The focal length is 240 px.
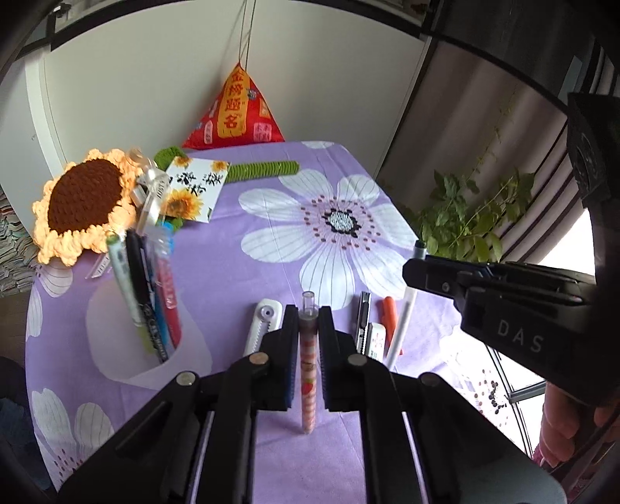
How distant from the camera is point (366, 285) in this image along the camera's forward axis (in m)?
0.265

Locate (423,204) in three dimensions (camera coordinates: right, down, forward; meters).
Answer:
(0.407, -0.176, 0.786)

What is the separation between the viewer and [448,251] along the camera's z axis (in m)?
0.544

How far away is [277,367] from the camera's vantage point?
7.7 centimetres

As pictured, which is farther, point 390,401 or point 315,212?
point 315,212

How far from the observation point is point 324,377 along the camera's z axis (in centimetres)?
7.5

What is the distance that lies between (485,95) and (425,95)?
0.786 ft

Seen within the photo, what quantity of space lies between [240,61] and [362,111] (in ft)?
1.316

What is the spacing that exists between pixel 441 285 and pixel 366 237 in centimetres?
19.8

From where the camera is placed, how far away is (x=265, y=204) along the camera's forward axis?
12.22 inches

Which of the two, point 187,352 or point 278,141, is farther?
point 278,141

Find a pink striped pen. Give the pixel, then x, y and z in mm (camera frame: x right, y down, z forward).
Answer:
[308, 365], at (-1, 59, 116)

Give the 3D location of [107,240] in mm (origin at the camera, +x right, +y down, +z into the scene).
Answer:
(-113, -7, 95)

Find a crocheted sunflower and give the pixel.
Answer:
(83,202)

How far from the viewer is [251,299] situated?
0.229 m

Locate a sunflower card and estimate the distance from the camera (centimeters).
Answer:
(194,188), 26.7 centimeters

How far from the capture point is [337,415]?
176 millimetres

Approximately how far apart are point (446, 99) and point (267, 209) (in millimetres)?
707

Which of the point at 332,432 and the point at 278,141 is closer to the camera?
the point at 332,432

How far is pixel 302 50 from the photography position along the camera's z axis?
0.421m
